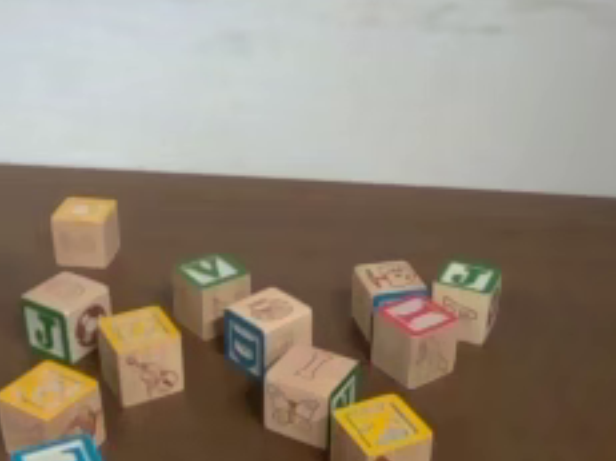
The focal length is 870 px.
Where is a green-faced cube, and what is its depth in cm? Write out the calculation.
Position in the image: (470, 283)
Edges: (433, 295), (496, 307)
Size in the image = sqrt((496 - 433)^2 + (307 - 295)^2) = 64 px
Real size ≈ 3.2 cm
Depth = focal length * real size / size in the image = 870 * 3.2 / 64 = 43.5 cm
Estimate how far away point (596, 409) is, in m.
0.40
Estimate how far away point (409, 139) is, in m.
0.61
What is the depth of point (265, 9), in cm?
56.9
